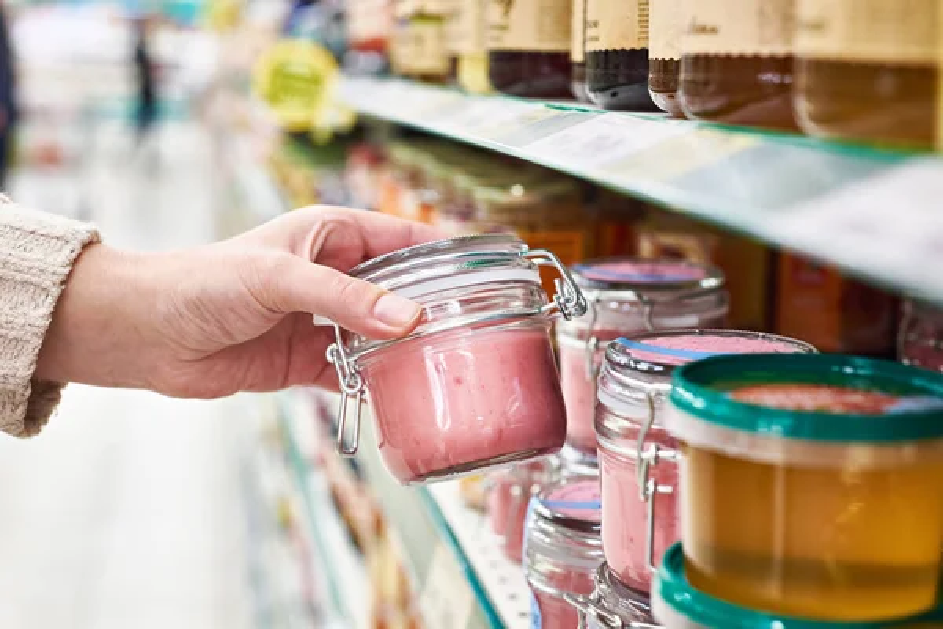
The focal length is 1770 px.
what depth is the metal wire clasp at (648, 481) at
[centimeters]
61.9
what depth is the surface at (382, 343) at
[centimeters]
72.8
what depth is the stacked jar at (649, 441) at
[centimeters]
64.2
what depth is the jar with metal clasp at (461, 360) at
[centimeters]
71.5
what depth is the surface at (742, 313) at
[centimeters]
94.2
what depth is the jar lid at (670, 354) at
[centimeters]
64.7
